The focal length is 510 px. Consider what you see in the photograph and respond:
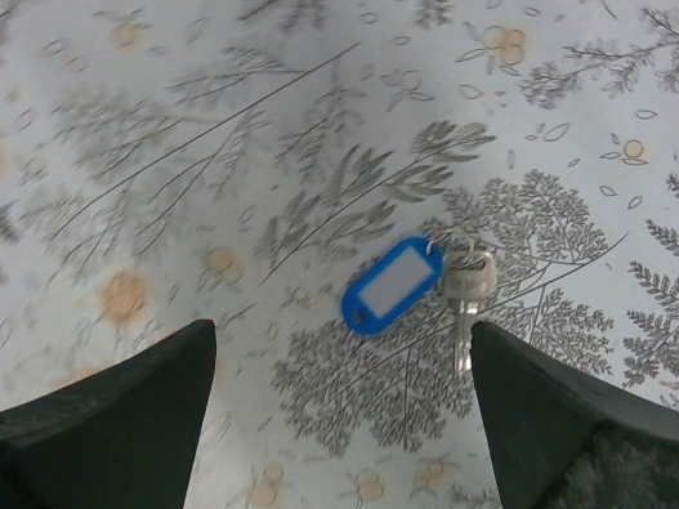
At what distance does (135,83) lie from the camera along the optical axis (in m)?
0.205

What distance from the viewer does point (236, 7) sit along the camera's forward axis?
0.662 ft

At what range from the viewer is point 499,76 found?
0.661 feet

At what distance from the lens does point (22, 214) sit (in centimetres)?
21.1

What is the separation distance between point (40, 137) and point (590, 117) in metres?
0.224

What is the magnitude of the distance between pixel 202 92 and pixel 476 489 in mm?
204

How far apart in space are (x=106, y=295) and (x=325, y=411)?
105 mm

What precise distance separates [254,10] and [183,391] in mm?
152

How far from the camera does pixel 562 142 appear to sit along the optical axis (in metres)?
0.203

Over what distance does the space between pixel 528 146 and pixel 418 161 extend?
45 mm

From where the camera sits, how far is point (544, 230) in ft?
0.676

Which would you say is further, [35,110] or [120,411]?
[35,110]

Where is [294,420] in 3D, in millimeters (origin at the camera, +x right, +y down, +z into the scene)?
(-19, 72, 216)

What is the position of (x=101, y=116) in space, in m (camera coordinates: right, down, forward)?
(-0.097, -0.056, 0.207)

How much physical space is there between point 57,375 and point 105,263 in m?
0.055

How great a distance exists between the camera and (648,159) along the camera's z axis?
203 millimetres

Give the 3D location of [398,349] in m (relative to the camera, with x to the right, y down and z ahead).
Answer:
(0.025, 0.040, 0.212)

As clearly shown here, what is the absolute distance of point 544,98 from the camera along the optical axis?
202mm

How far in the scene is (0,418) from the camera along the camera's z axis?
7.9cm

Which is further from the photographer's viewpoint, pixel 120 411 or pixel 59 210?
pixel 59 210

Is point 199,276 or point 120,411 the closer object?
point 120,411
